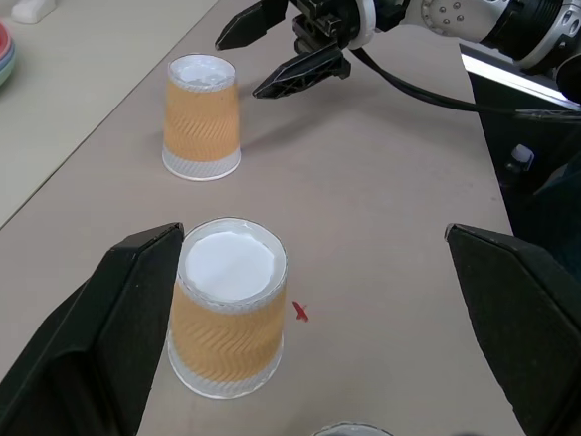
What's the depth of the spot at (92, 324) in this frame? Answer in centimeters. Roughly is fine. 6 centimeters
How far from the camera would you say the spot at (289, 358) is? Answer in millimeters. 246 millimeters
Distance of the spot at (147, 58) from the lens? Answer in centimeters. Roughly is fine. 47 centimeters
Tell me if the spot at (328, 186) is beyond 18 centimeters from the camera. yes
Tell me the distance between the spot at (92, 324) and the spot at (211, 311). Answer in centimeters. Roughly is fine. 12 centimeters
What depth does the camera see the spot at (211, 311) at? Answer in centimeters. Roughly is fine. 18 centimeters
